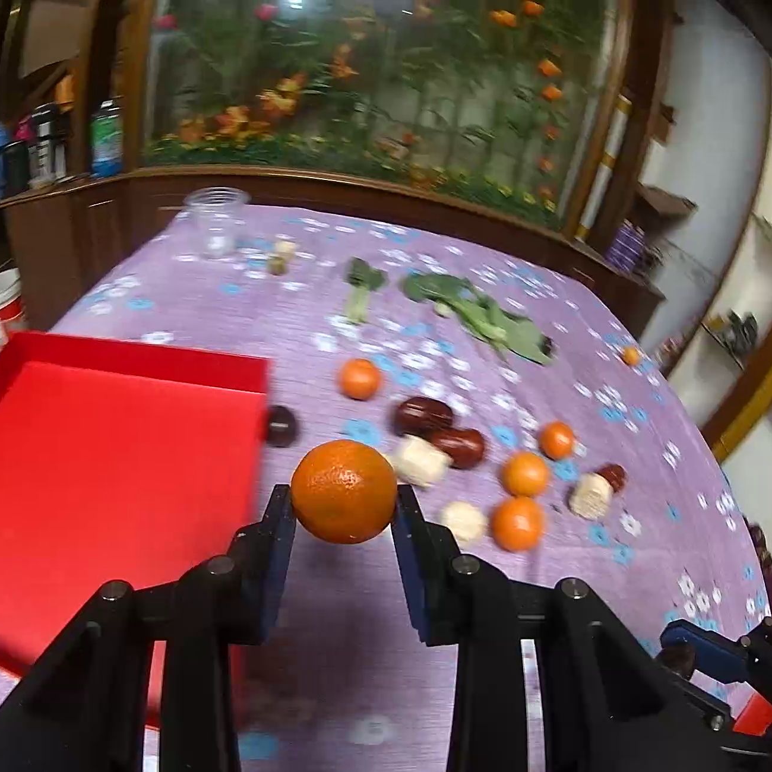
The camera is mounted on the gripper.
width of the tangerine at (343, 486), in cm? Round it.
3cm.
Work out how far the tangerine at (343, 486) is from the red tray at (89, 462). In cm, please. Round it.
19cm.
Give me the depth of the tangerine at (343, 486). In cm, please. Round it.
10cm.
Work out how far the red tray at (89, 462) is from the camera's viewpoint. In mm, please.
192mm.
